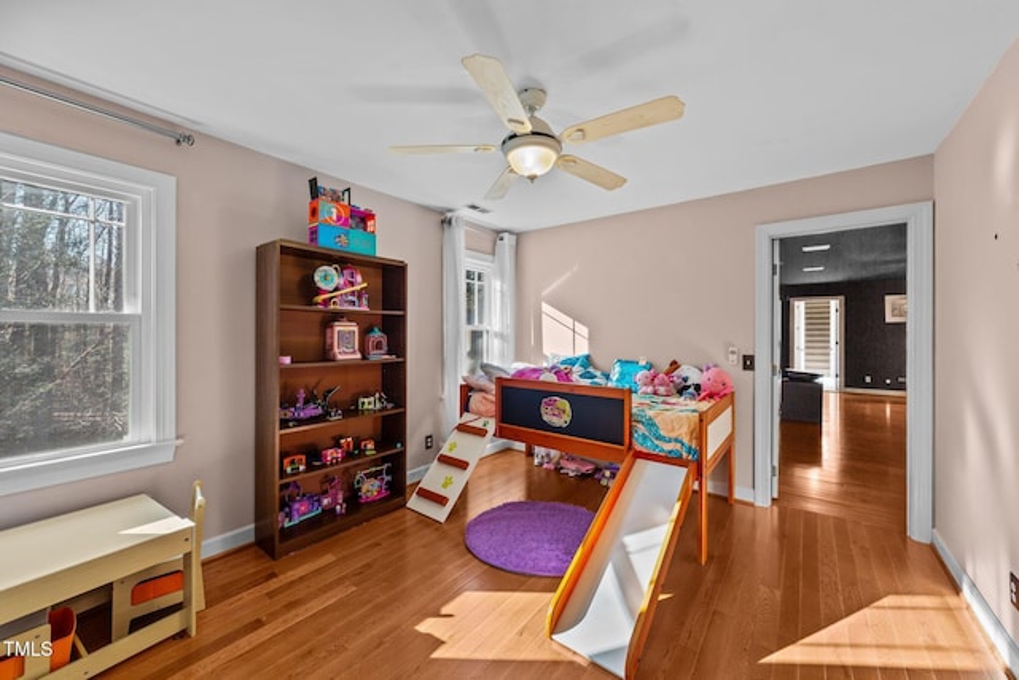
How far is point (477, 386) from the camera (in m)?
3.896
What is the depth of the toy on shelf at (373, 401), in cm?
313.3
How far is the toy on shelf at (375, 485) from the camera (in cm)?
310.7
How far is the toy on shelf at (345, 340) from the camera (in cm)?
291.0
